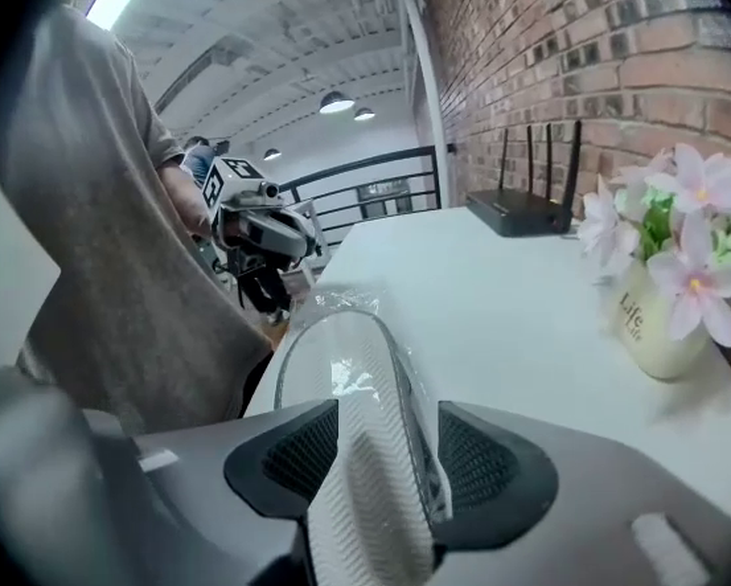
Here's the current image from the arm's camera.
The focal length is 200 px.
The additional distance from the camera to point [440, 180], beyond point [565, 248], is 1240 millimetres.
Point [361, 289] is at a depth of 307 millimetres.
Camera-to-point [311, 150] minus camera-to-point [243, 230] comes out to 4051 millimetres.
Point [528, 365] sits 134 millimetres from the camera.
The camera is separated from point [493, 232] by 349 millimetres.
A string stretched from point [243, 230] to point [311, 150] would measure 5424 millimetres.
